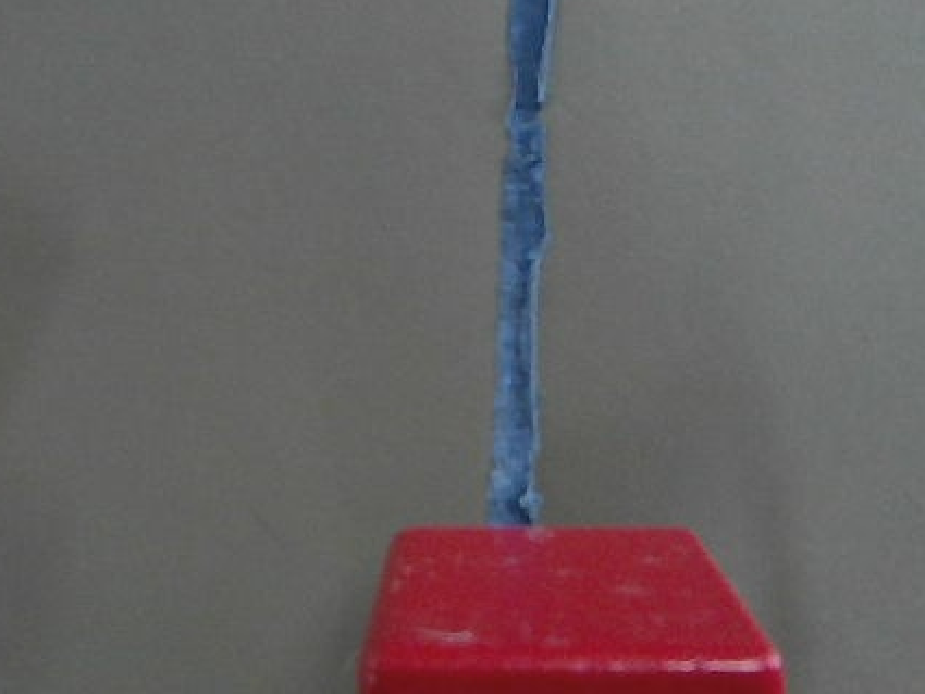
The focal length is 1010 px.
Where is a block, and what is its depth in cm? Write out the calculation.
Position in the image: (514, 636)
Edges: (368, 637), (765, 637)
Apparent size = 765 - 368 = 397 px
Actual size ≈ 4.6 cm
Depth = focal length × actual size / apparent size = 1010 × 4.6 / 397 = 11.7 cm
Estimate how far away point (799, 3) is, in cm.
19.5
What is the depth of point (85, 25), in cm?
19.4
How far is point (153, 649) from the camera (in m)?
0.19
